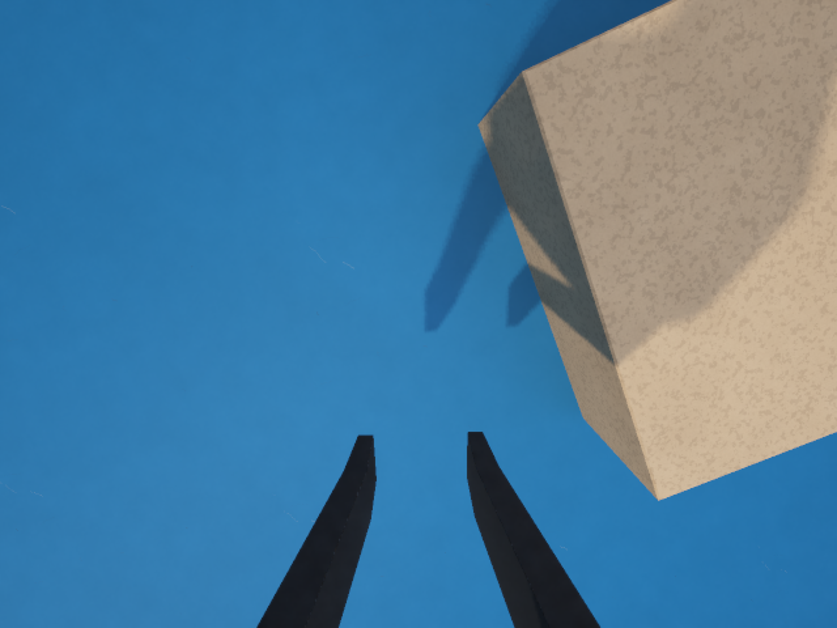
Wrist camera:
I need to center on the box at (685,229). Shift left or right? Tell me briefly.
My answer: right.
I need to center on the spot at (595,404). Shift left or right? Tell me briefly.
My answer: right.
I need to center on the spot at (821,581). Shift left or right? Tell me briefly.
My answer: right.
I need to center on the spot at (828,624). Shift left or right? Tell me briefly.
My answer: right.
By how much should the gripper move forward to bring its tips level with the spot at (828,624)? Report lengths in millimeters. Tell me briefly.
About 66 mm.
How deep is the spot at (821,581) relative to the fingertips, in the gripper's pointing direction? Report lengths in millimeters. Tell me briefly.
Looks like 67 mm.
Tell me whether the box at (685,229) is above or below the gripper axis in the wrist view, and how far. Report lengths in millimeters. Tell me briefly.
86 mm up in the tool frame.
